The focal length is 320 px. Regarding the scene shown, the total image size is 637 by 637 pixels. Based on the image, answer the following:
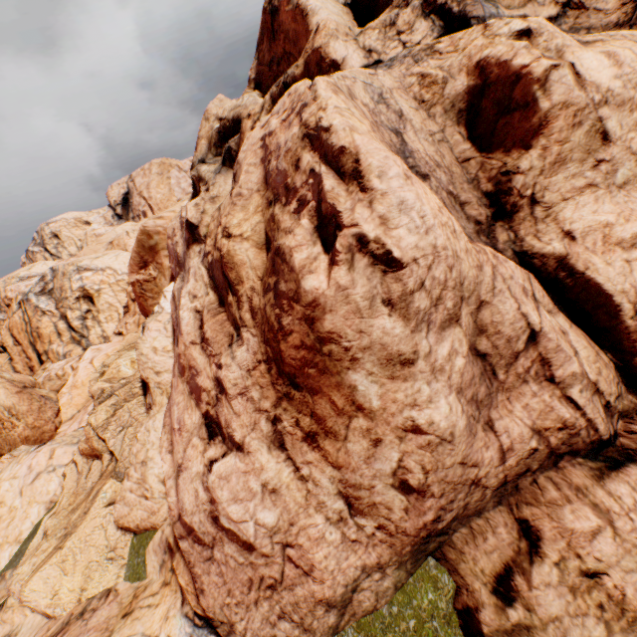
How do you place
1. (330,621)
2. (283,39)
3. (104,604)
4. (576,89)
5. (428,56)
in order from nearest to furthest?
1. (576,89)
2. (330,621)
3. (428,56)
4. (104,604)
5. (283,39)

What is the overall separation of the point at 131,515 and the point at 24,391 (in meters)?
26.5

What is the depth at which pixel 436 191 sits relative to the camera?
3.80 meters

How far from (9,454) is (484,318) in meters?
30.3

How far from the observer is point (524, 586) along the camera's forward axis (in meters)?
3.08

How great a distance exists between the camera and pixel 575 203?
370 cm

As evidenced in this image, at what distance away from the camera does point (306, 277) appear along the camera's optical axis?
3.15 meters

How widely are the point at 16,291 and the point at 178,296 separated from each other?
5615 centimetres

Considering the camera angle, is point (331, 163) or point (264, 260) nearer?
point (331, 163)

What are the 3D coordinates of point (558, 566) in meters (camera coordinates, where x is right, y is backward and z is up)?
(2.30, -3.04, -2.37)

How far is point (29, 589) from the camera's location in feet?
22.3

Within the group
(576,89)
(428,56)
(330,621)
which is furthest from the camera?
(428,56)

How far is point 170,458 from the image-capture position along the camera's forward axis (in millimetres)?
5047

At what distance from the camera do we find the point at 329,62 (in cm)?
505

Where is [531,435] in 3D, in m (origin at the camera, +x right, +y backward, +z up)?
(2.29, -3.41, -1.25)

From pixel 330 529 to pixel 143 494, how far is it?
184 inches

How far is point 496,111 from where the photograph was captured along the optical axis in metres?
3.92

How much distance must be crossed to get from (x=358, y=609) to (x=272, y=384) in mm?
2824

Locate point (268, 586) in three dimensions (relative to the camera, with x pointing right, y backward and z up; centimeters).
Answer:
(-65, -415, -349)

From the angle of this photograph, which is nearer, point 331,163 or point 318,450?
point 331,163

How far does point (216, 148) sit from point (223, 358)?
5.81 metres

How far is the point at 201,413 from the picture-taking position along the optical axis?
15.3 ft

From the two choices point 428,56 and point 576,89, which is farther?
point 428,56
